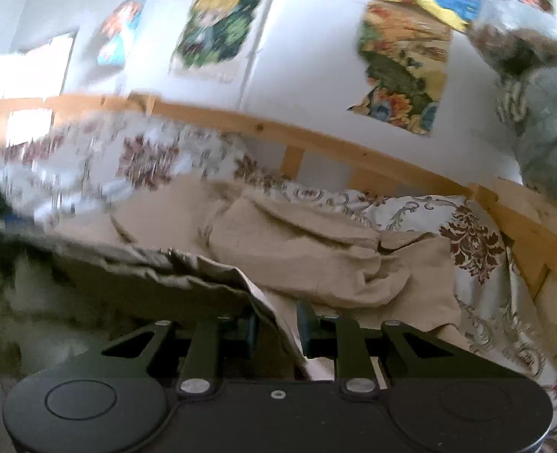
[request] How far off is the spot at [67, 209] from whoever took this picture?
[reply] 37.9 cm
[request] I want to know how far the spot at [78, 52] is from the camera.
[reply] 89.2 cm
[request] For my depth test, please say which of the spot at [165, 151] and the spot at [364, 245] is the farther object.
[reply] The spot at [165, 151]
